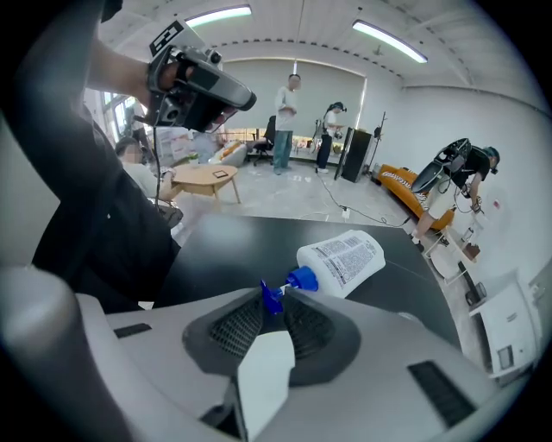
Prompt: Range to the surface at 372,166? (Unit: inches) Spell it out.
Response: one hundred fourteen inches

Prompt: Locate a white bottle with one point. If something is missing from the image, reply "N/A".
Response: 344,259

